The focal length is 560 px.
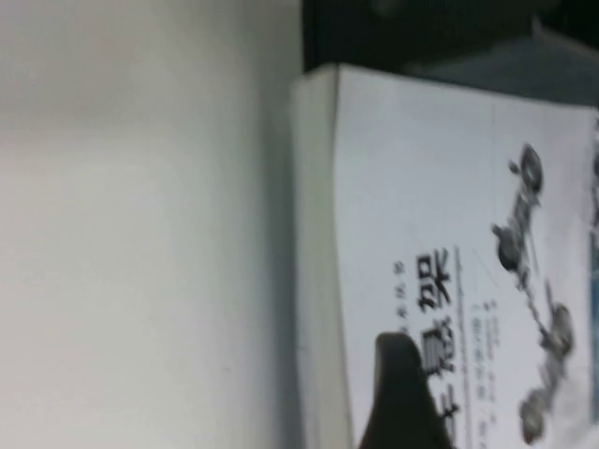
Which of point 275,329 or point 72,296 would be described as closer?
point 72,296

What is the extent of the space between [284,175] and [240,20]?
0.203 ft

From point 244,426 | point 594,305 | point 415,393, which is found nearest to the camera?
point 415,393

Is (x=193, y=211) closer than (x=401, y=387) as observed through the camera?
No

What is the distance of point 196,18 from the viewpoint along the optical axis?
0.20m

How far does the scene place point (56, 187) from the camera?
0.17 m

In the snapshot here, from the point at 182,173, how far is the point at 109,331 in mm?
60

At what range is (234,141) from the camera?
8.52 inches

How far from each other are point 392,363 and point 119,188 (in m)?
0.12

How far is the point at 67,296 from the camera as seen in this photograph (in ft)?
0.56

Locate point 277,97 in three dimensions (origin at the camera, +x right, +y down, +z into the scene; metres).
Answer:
(-0.008, -0.055, 0.230)

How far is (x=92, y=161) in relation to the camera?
0.582 ft

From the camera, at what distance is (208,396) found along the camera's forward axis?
0.21 metres

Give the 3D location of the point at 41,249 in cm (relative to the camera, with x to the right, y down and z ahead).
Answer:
(-7.4, 0.5, 16.6)

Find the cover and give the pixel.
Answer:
(441,186)

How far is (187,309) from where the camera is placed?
0.656ft

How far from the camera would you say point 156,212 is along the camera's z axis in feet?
0.64
